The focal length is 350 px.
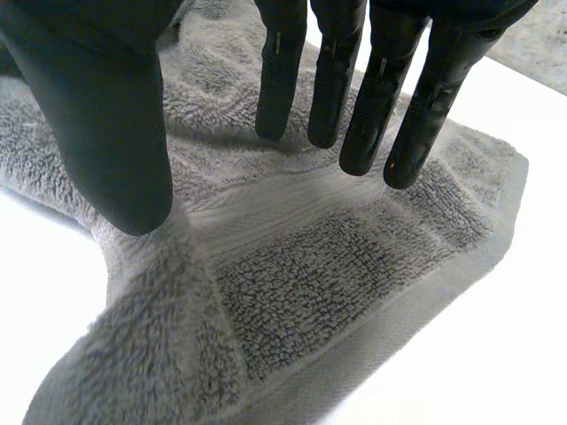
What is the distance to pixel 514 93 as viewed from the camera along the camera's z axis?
503mm

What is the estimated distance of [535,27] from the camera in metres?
0.579

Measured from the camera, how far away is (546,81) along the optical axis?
1.952ft

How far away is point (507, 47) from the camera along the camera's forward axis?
2.015 feet

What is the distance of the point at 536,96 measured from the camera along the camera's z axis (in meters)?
0.527
